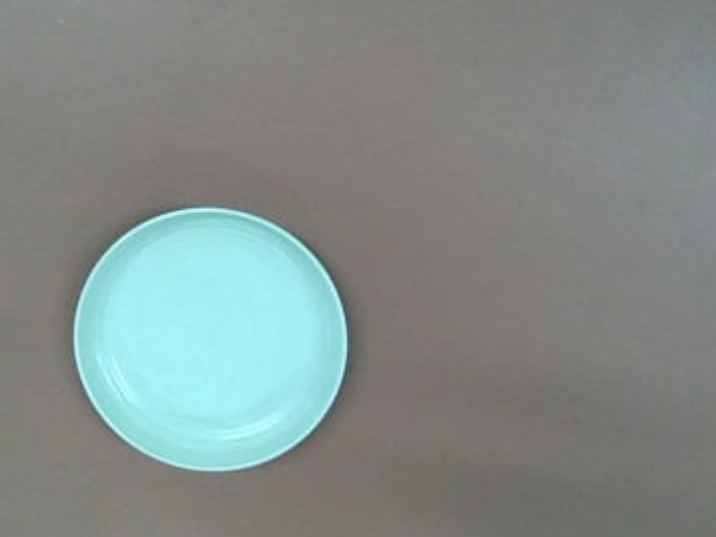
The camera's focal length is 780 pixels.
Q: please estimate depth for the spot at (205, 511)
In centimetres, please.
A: 60 cm.
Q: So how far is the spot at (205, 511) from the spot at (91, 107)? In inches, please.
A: 13 in.
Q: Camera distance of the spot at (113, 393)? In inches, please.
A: 22 in.
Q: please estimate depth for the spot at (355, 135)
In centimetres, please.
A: 56 cm.
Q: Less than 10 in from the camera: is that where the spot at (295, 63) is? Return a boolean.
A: False
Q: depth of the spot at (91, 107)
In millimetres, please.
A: 542 mm.
